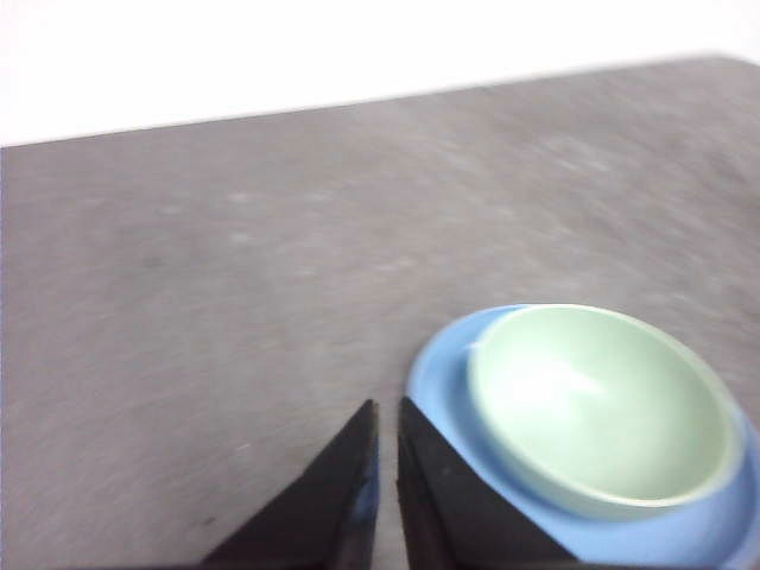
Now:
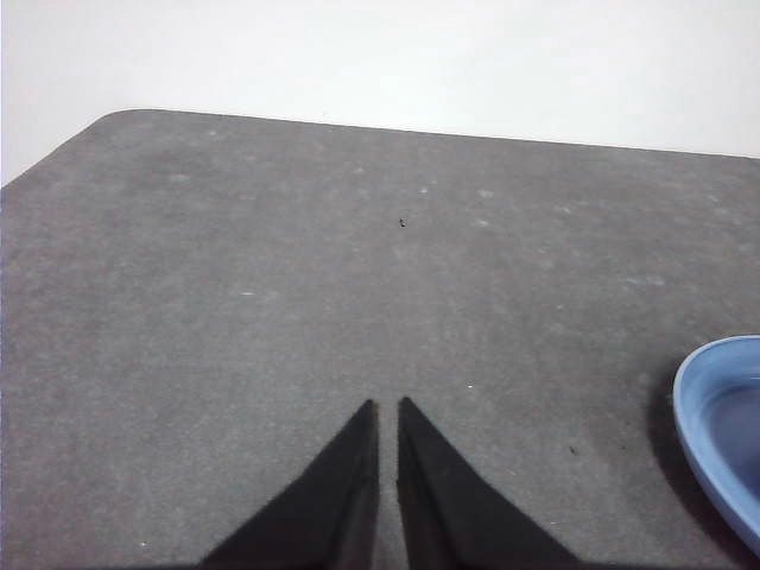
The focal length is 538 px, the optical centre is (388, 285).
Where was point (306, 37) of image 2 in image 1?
out of view
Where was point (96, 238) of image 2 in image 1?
out of view
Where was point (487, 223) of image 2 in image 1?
[245, 237]
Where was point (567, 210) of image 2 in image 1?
[322, 197]
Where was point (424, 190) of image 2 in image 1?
[176, 209]
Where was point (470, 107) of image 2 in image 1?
[207, 91]
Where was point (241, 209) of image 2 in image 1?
out of view
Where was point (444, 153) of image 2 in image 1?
[191, 152]
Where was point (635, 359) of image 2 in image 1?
[391, 357]
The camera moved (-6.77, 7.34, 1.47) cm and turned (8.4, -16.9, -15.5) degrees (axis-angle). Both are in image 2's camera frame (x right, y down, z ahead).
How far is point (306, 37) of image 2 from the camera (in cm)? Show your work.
Match in image 1: out of view, so can't triangulate
Depth ~ 65.4 cm
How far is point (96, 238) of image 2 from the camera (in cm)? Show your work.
Match in image 1: out of view, so can't triangulate
Depth ~ 41.2 cm
